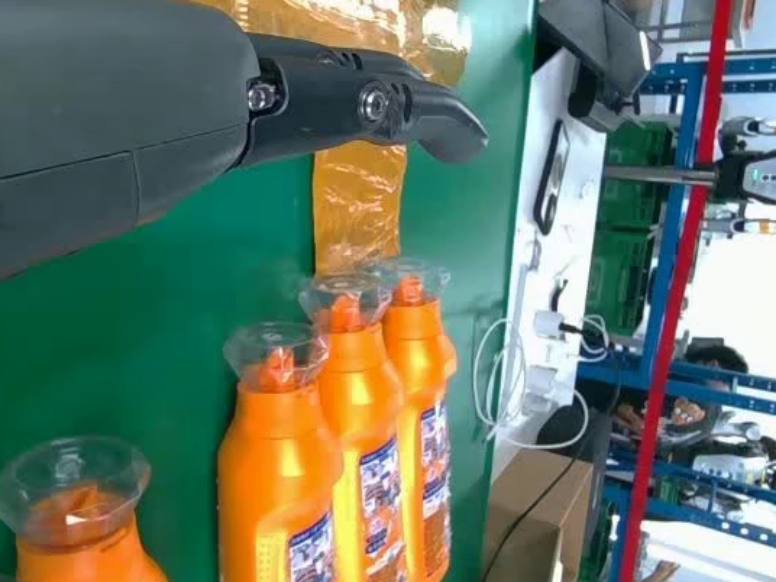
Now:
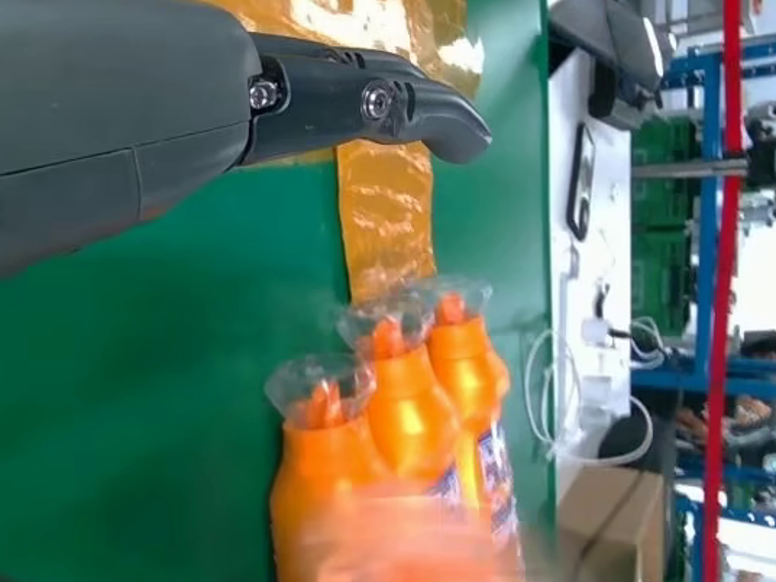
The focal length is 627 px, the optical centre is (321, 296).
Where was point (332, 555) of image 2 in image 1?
[271, 510]
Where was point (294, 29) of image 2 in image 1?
[287, 5]
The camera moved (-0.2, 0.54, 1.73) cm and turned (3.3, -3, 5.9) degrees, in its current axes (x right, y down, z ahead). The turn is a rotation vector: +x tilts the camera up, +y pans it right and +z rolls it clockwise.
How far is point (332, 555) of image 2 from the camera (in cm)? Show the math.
Same point in image 1: (271, 510)
Lens distortion: small
Without the rotation = (271, 510) rotated by (-3.3, 3, -5.9) degrees = (328, 553)
Shift in x = 328 − 332 = -4 px, too small to triangulate
Estimated depth ≈ 31.0 cm
